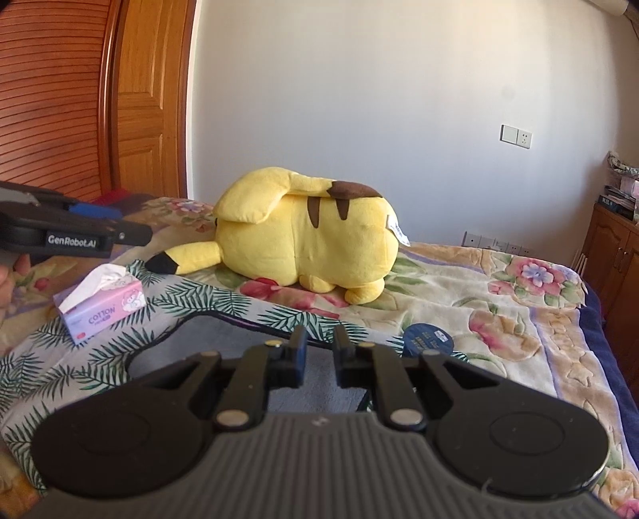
If I'm looking through this camera, how far away is the tissue box at pixel (100, 308)?
13.7 inches.
If I'm looking through this camera, how far away is the grey towel at pixel (224, 343)?
14.9 inches.
If I'm looking through this camera, how far away is pixel (559, 143)?
40.1 inches.
If I'm looking through this camera, how far away is pixel (524, 323)?
19.4 inches.
If I'm looking through this camera, how far away is pixel (554, 147)?
40.9 inches.
